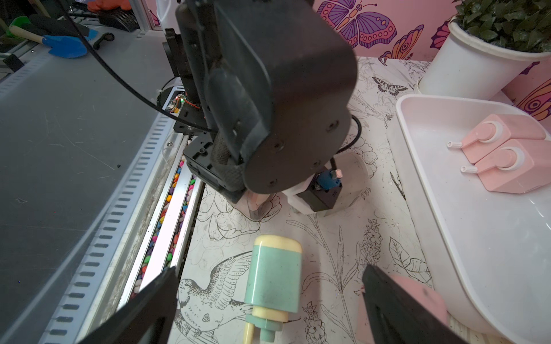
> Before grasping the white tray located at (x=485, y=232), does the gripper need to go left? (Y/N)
N
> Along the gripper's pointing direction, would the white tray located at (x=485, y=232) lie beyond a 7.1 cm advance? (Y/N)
Y
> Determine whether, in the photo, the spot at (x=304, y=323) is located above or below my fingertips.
below
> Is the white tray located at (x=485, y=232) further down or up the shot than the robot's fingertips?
up
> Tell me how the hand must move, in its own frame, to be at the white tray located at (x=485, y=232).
33.5 cm right, 13.1 cm down, 17.1 cm forward
